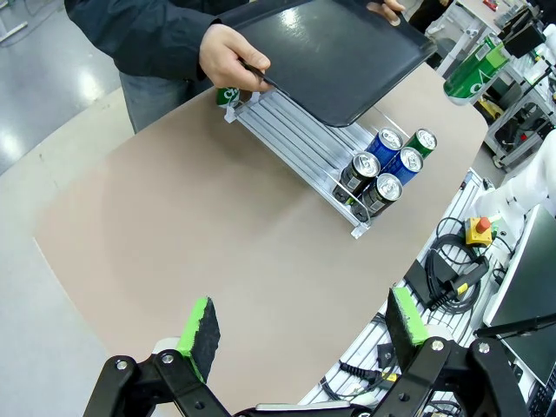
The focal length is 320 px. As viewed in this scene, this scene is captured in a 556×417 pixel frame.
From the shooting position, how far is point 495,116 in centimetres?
201.0

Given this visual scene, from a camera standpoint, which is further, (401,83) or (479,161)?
(479,161)

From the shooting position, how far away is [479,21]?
1.32 metres

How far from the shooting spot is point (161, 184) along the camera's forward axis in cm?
57.4

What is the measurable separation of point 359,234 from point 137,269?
0.42 meters

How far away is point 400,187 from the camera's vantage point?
1.728ft

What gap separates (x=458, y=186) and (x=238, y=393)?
2.312 ft

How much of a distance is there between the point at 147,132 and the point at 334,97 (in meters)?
0.40

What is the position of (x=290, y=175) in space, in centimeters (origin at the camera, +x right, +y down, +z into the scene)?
(2.6, -7.6, 63.6)

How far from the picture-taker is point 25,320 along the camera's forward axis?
3.640 feet

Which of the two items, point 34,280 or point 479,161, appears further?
point 479,161

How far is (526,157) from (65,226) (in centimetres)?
274.0

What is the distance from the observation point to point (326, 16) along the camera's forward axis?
1.751 feet

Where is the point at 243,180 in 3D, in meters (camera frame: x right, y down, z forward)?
(-0.067, -0.063, 0.611)

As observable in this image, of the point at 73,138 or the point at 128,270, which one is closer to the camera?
the point at 128,270

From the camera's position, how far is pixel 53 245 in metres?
0.49

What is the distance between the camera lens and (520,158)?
1931 mm

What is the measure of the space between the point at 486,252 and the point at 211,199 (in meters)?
0.83

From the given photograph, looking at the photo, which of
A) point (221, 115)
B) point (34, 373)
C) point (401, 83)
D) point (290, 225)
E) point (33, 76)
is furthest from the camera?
point (33, 76)

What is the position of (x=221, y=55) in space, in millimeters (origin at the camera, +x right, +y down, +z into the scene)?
(-79, -220, 398)

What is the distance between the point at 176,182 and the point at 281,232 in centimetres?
22.2

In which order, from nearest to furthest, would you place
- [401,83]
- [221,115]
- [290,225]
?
[290,225] < [221,115] < [401,83]

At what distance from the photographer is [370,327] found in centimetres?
68.4
